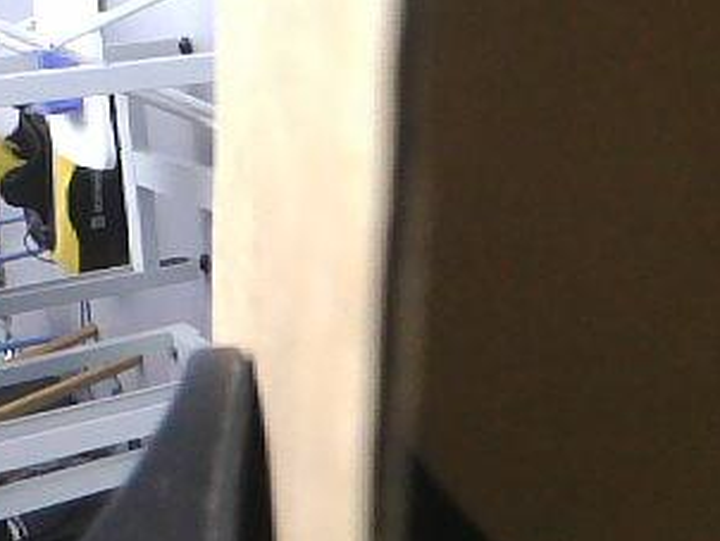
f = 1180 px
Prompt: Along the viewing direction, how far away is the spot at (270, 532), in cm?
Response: Roughly 10.7 cm.

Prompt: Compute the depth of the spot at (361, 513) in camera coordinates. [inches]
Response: Roughly 3.4 in.

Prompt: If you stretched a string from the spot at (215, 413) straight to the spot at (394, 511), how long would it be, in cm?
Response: Roughly 2.1 cm.

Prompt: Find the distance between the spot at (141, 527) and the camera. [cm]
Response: Roughly 8.6 cm.

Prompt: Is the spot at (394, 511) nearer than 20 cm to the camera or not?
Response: Yep.

